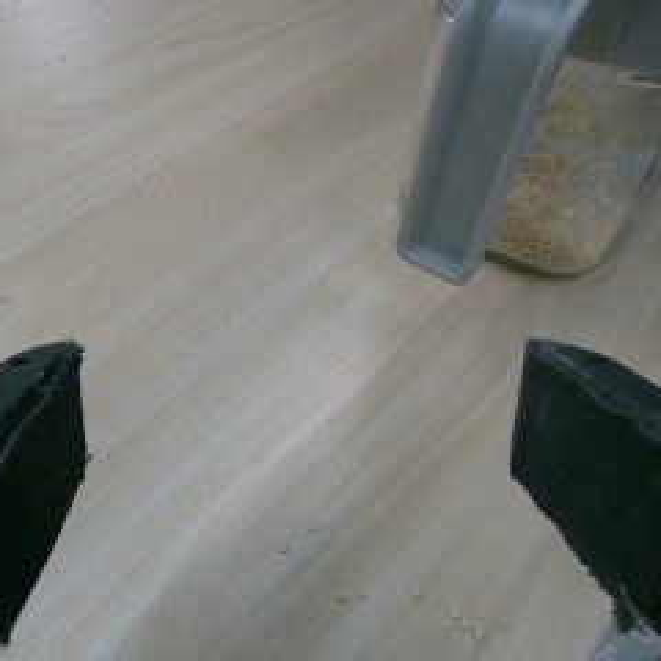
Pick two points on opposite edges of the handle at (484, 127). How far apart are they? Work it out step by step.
Real span ≈ 2.3 cm
Edge pixels: (430, 105), (526, 145)
Span in pixels = √((526 − 430)² + (145 − 105)²) = 104 px
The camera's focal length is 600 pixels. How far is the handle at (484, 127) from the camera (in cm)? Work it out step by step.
Depth = focal length × real span ÷ span in pixels = 600 × 2.3 ÷ 104 = 13.3 cm
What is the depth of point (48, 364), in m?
0.084
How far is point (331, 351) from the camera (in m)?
0.173
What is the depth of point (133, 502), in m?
0.146
